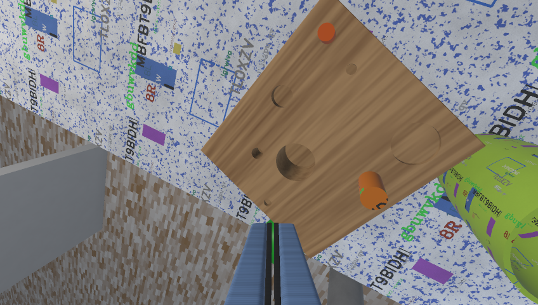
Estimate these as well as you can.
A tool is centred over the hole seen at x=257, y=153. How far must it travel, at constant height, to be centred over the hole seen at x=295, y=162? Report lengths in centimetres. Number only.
3.4
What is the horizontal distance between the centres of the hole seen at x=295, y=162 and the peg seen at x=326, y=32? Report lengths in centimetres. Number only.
9.7
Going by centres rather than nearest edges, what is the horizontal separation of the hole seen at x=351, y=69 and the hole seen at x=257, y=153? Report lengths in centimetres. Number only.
9.8
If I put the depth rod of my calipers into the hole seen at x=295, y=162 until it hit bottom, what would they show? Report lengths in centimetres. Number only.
3.5
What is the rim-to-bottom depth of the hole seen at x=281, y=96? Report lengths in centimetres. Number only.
0.7
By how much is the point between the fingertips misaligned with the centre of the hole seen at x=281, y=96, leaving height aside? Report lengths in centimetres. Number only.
4.9
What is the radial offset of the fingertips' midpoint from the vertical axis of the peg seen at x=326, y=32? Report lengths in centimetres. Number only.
8.5
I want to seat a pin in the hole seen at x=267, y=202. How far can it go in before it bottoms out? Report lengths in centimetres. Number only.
0.4
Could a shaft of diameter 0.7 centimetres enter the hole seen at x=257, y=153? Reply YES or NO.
YES
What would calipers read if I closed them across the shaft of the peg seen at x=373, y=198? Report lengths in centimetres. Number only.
1.7
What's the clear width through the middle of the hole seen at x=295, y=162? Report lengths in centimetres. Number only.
3.3
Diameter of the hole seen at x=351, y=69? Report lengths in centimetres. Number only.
0.7
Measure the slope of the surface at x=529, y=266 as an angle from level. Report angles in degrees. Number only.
89
